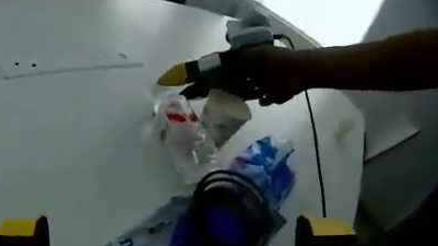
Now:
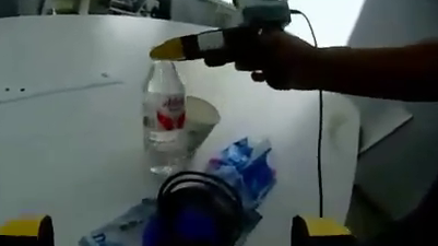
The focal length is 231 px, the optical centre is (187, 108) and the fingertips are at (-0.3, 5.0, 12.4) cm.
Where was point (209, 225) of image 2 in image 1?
[237, 229]
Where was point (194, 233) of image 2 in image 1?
[224, 236]
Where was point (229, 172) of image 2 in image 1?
[257, 172]
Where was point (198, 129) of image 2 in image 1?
[226, 123]
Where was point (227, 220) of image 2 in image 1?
[256, 223]
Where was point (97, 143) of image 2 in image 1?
[115, 131]
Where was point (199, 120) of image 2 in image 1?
[228, 114]
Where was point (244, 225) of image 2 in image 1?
[270, 229]
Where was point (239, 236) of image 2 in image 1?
[266, 240]
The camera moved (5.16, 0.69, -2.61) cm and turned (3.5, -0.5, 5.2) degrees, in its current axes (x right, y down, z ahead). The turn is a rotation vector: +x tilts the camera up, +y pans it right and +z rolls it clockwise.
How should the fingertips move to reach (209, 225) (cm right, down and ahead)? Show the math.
Match in image 1: (237, 229)
Lens distortion: too large to triangulate
Depth by eye ~ 27.6 cm
Right of the camera ~ 2.9 cm
Down from the camera ~ 15.4 cm
Offset = (right, down, depth) - fingertips = (2.9, 15.4, 27.6) - (-0.3, 5.0, 12.4) = (3.2, 10.4, 15.2) cm
Between the fingers? no
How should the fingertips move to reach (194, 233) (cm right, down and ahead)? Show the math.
Match in image 1: (224, 236)
Lens distortion: too large to triangulate
Depth by eye ~ 26.2 cm
Right of the camera ~ 1.0 cm
Down from the camera ~ 15.7 cm
Offset = (right, down, depth) - fingertips = (1.0, 15.7, 26.2) - (-0.3, 5.0, 12.4) = (1.3, 10.7, 13.8) cm
Between the fingers? no
